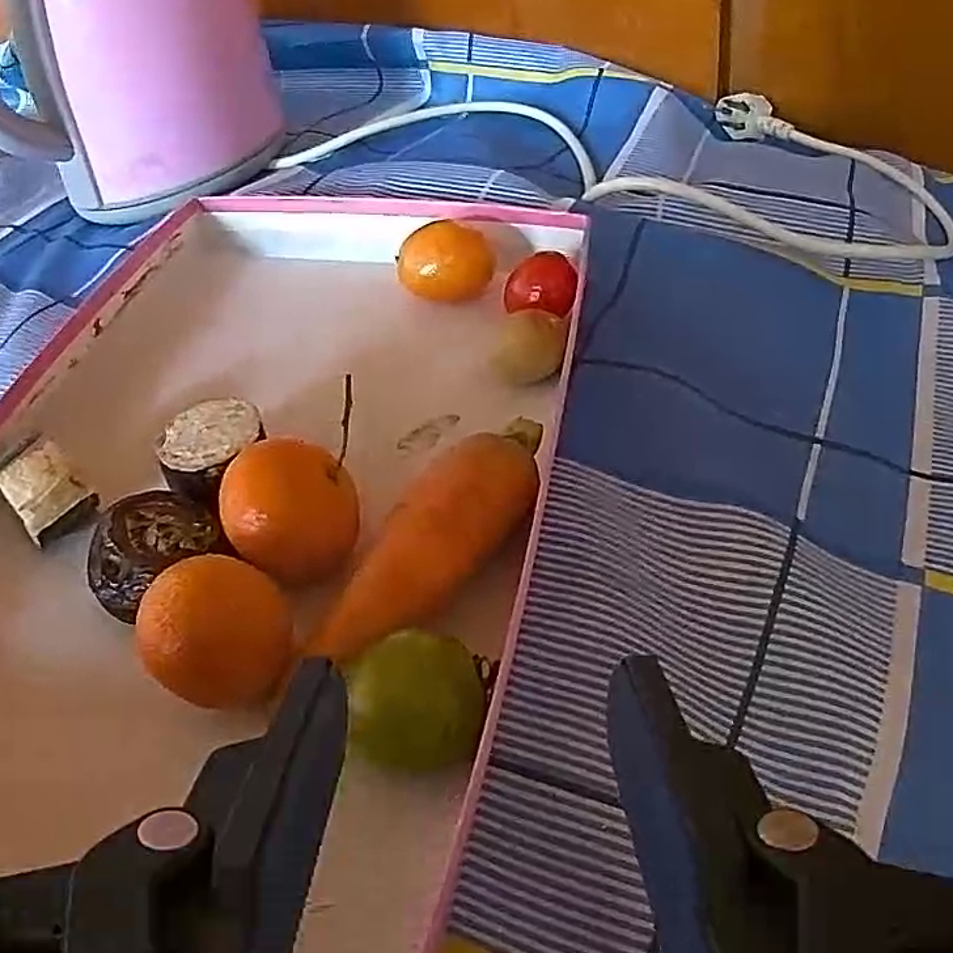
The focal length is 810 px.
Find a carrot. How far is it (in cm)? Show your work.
Pixel: (443, 542)
Opposite edges: (386, 518), (464, 590)
Span in pixels = sqrt((464 - 386)^2 + (590 - 518)^2) = 106 px
True span: about 2.7 cm
Depth = focal length * true span / span in pixels = 810 * 2.7 / 106 = 20.6 cm
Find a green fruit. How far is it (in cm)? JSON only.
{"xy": [418, 699], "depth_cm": 16.8}
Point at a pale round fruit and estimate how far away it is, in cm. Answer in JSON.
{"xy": [529, 343], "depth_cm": 27.2}
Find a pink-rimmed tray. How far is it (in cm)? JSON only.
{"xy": [406, 879], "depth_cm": 16.1}
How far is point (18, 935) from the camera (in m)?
0.060
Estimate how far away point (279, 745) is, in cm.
9.2
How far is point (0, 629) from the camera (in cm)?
21.0
